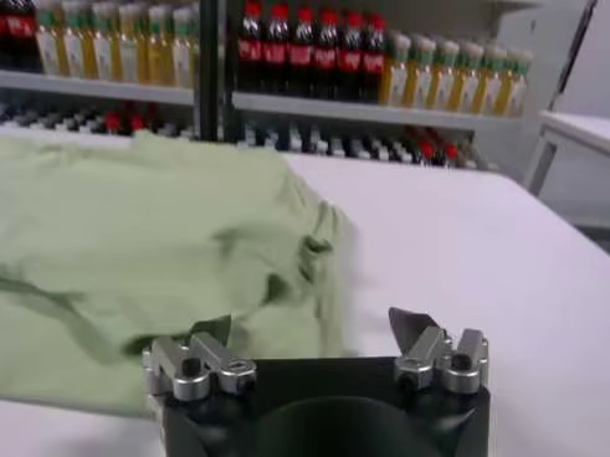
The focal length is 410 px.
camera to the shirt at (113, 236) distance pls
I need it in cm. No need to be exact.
32 cm.

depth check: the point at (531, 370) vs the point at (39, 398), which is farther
The point at (531, 370).

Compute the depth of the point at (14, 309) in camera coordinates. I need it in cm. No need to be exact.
24 cm.

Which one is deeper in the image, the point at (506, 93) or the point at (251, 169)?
The point at (506, 93).

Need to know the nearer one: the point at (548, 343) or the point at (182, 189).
The point at (548, 343).

